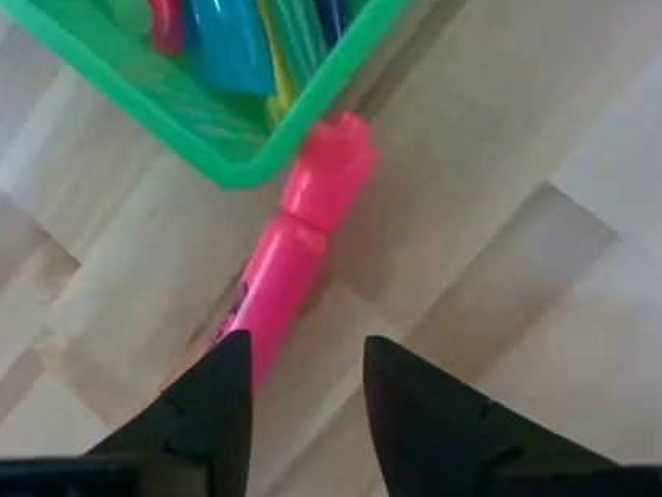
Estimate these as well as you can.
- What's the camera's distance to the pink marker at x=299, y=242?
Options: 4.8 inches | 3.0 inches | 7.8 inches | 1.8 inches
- 4.8 inches
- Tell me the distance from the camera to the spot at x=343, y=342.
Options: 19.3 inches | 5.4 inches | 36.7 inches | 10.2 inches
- 5.4 inches
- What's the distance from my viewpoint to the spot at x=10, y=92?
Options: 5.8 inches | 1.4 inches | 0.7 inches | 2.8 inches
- 5.8 inches
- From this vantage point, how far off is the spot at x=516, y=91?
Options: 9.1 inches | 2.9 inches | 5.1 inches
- 5.1 inches
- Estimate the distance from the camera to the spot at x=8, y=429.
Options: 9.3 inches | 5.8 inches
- 5.8 inches
